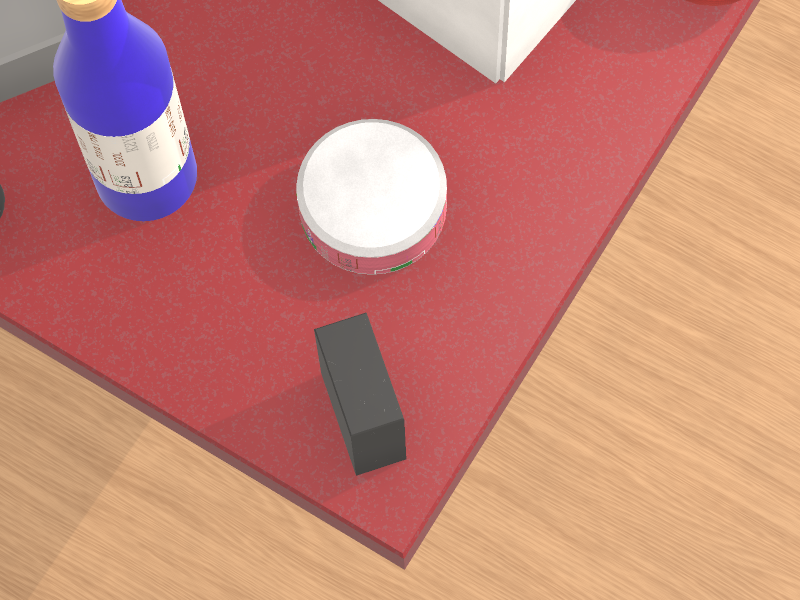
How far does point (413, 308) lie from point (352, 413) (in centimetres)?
11.9

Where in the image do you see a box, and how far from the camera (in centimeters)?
(361, 393), 107.2 centimeters

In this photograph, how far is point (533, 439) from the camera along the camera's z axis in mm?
1853

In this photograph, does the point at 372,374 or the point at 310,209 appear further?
the point at 310,209

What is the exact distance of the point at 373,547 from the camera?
113.9 centimetres

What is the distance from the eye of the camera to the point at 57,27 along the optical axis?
1.232m

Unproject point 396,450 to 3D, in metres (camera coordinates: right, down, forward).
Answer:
(-0.002, 0.081, 1.114)

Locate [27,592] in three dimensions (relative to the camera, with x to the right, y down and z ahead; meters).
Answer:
(-0.328, 0.257, 1.812)

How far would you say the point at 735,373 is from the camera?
1.871 meters

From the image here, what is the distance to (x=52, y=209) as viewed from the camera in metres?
1.194

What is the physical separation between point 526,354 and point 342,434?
0.373 ft

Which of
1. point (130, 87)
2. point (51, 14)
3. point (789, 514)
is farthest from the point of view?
point (789, 514)

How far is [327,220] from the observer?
1150mm

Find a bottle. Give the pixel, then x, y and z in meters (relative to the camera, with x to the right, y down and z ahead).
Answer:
[124,109], at (-0.142, -0.098, 1.058)

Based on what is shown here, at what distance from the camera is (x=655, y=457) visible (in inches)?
72.64

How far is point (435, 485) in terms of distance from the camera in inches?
44.56

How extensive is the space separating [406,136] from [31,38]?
0.241 metres

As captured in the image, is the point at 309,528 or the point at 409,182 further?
the point at 309,528

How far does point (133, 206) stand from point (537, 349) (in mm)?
244
